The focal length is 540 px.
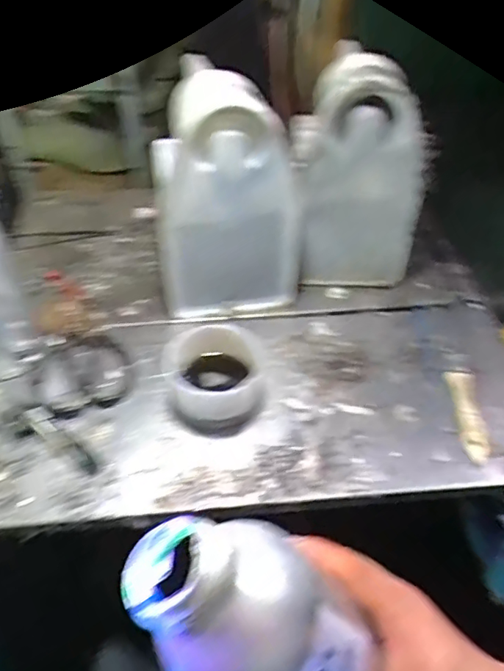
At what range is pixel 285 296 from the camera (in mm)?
663

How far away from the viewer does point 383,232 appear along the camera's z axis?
2.109ft

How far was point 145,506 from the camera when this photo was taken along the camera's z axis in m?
0.488

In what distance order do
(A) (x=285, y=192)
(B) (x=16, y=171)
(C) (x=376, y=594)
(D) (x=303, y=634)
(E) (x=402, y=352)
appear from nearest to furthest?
(D) (x=303, y=634)
(C) (x=376, y=594)
(A) (x=285, y=192)
(E) (x=402, y=352)
(B) (x=16, y=171)

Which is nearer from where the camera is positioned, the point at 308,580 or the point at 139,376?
the point at 308,580

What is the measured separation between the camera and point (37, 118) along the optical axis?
0.945 meters

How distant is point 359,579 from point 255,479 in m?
0.195

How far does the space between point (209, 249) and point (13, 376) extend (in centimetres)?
25.4

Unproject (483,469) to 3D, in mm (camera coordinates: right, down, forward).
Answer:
(228, 132, 529)

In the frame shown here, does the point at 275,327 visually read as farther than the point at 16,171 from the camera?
No

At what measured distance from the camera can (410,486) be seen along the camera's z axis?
513mm

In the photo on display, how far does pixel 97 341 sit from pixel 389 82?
0.408m

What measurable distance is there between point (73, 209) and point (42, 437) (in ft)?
1.493

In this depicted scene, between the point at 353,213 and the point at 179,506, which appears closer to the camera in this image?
the point at 179,506

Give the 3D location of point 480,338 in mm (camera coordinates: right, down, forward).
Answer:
(287, 4, 672)

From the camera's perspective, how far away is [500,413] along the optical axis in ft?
1.952

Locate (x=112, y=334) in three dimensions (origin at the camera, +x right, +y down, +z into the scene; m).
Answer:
(-0.159, -0.001, 0.610)

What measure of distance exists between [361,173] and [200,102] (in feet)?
0.680

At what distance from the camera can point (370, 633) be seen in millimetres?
311

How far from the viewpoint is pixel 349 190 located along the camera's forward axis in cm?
64.0

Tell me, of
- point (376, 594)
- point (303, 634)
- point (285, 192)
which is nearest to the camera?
point (303, 634)

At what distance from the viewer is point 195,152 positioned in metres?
0.529

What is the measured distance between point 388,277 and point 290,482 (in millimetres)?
297
